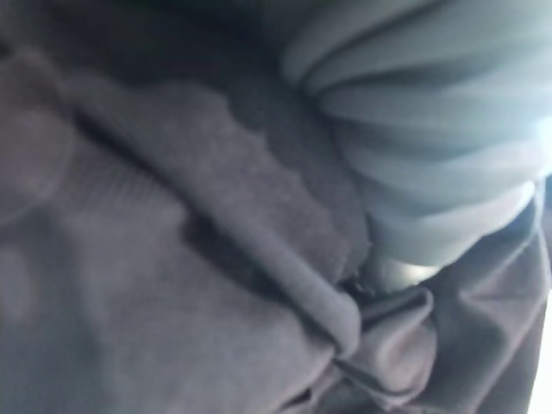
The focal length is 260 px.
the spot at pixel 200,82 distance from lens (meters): 0.065
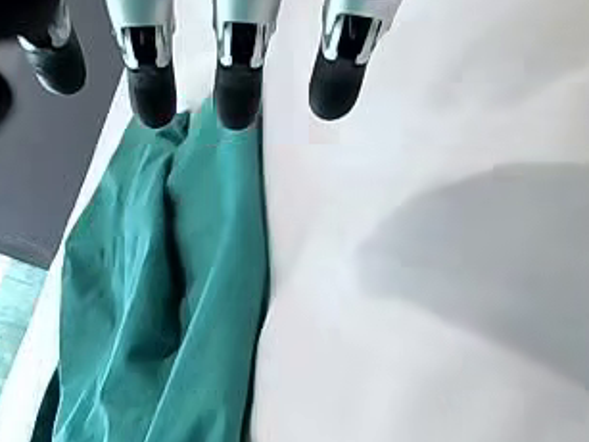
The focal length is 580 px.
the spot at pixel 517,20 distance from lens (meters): 0.198
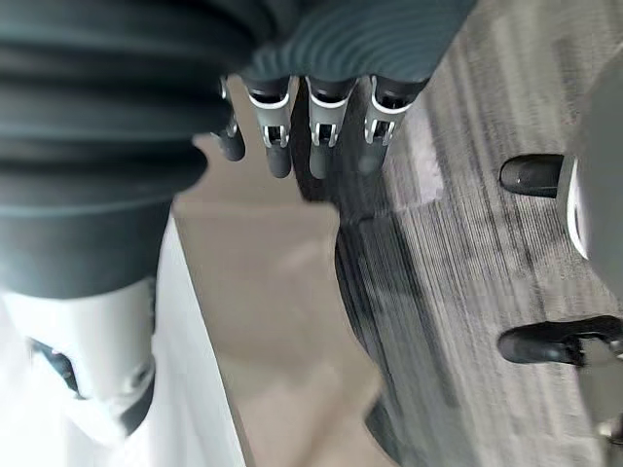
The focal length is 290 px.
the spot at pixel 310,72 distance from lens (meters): 0.079
